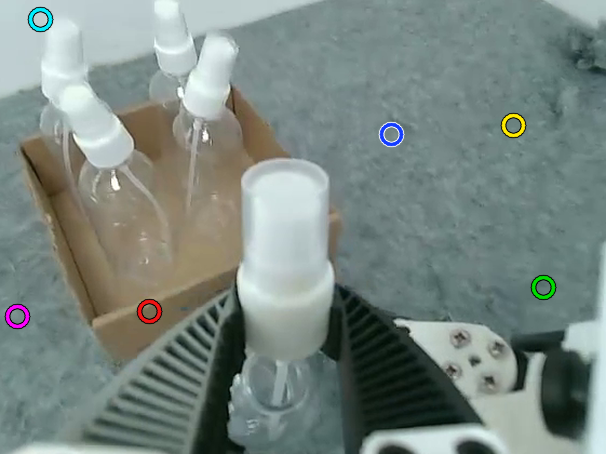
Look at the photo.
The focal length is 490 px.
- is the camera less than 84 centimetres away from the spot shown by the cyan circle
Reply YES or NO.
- YES.
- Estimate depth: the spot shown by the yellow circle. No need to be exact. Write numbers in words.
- Forty-six centimetres.
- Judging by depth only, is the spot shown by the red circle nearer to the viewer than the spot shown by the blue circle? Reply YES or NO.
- YES.
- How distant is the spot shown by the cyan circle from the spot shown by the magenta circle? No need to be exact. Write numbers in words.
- Twenty-five centimetres.
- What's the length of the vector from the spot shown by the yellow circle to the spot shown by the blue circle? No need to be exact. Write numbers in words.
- Twelve centimetres.
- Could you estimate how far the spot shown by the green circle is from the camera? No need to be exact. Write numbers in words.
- Thirty-five centimetres.
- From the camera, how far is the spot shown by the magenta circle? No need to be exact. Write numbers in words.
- Thirty-one centimetres.
